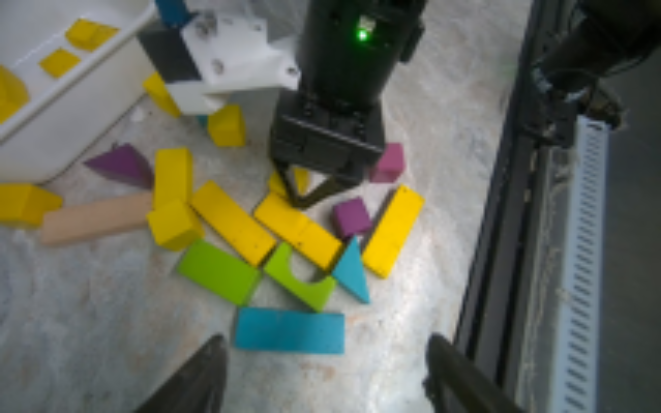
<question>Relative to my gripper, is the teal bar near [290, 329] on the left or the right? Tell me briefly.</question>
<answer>Left.</answer>
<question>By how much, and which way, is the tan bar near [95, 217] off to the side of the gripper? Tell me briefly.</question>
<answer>Should be 208 millimetres left.</answer>
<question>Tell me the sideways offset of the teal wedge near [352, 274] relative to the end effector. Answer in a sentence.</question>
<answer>My estimate is 22 millimetres right.</answer>
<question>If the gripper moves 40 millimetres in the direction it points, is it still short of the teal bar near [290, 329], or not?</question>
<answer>Yes</answer>
